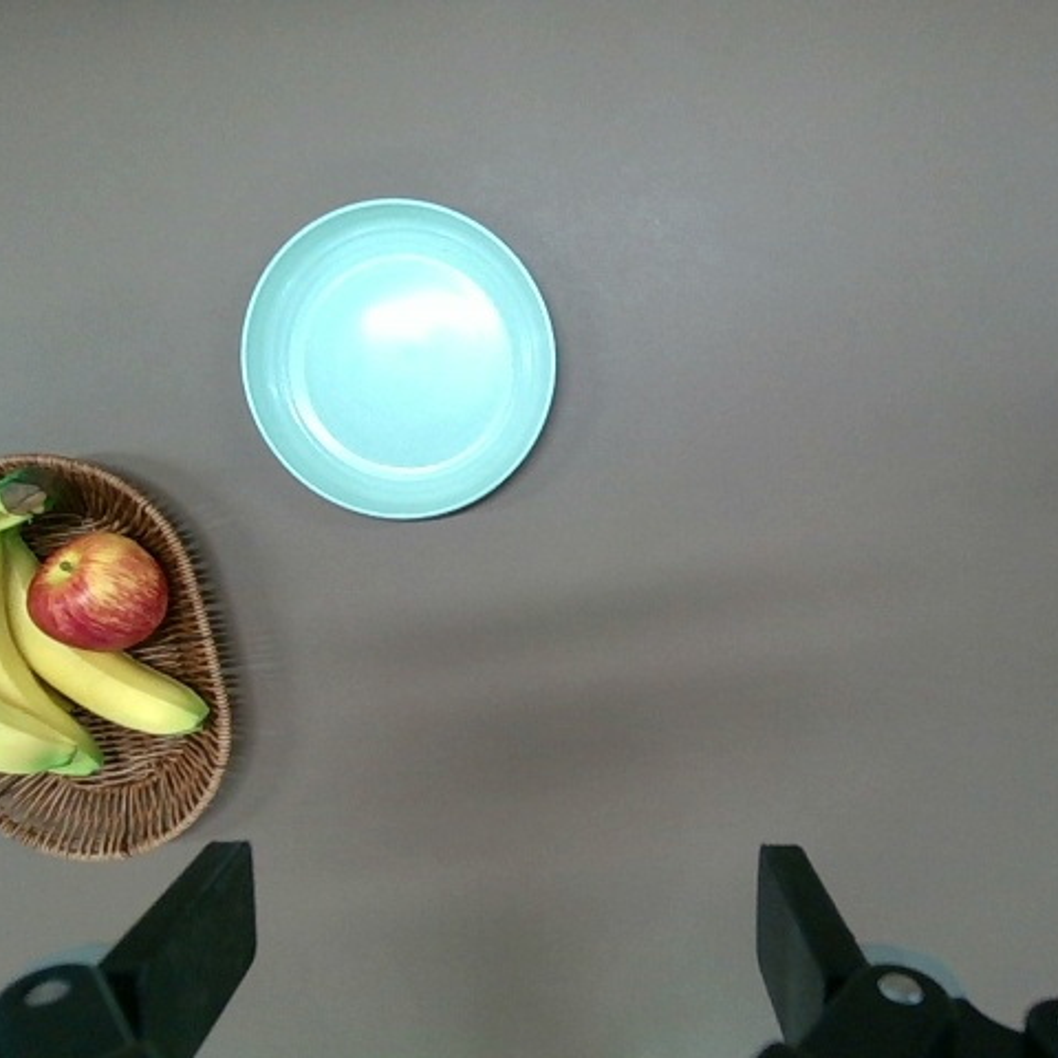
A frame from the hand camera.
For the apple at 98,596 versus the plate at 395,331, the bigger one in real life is the plate.
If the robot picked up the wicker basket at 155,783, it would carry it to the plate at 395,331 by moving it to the right in the frame.
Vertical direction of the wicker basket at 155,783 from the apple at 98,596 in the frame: down
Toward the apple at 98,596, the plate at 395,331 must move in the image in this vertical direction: down.
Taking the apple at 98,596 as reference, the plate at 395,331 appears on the right side in the photo.
